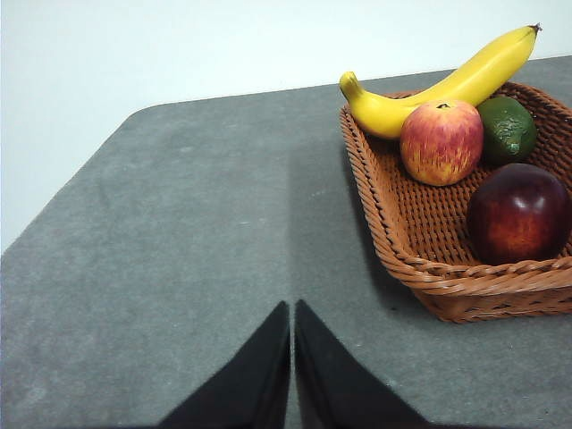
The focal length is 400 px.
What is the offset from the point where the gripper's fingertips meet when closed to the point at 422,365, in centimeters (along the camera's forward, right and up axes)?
(11.1, 7.3, -5.7)

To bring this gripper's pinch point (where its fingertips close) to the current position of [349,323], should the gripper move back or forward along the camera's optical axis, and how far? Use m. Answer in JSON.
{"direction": "forward", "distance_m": 0.142}

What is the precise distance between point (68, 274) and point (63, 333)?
6.9 cm

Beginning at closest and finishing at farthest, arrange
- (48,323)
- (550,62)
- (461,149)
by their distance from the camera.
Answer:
1. (48,323)
2. (461,149)
3. (550,62)

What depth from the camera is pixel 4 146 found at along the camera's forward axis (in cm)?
73.4

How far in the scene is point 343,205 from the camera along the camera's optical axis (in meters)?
0.380

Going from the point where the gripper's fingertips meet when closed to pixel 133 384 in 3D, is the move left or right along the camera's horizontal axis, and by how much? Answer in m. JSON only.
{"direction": "left", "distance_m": 0.097}

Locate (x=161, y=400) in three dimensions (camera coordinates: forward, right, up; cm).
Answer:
(23.5, -7.6, -10.7)

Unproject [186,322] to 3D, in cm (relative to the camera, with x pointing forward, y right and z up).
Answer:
(28.2, -7.4, -7.4)

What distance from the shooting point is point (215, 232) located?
366mm

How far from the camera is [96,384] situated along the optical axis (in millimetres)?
249

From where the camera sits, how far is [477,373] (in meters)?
0.226

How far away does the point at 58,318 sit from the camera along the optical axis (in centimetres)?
29.9

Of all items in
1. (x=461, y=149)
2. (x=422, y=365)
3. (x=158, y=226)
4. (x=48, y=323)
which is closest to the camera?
(x=422, y=365)

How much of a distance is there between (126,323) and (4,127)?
62.6cm

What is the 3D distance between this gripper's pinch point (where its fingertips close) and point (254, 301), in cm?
17.3

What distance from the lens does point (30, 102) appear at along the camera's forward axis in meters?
0.699

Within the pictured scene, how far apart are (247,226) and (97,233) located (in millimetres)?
145

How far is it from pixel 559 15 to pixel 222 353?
737mm

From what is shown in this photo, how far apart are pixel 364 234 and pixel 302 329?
246 millimetres

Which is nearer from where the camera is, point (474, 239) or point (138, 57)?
point (474, 239)

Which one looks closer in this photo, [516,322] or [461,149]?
[516,322]

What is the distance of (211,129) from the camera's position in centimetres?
58.9

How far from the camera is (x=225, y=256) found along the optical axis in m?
0.336

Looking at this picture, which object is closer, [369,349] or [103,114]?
[369,349]

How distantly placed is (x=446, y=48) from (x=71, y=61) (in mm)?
615

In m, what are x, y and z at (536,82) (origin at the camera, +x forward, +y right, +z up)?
(0.588, 0.352, 0.191)
